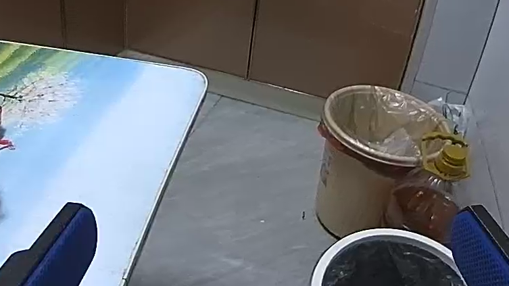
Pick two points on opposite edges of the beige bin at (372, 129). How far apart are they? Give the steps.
True size ≈ 33.7 cm
Edges: (316, 214), (403, 92)
Apparent size = √((403 − 316)² + (214 − 92)²) = 150 px
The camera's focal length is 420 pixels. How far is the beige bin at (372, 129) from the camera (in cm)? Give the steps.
Distance from the camera = focal length × true size ÷ apparent size = 420 × 33.7 ÷ 150 = 94.4 cm
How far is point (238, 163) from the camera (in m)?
1.07
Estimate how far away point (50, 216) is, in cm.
28.1
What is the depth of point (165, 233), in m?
0.83
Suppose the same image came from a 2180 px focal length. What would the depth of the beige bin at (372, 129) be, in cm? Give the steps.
Distance from the camera = focal length × true size ÷ apparent size = 2180 × 33.7 ÷ 150 = 489.8 cm
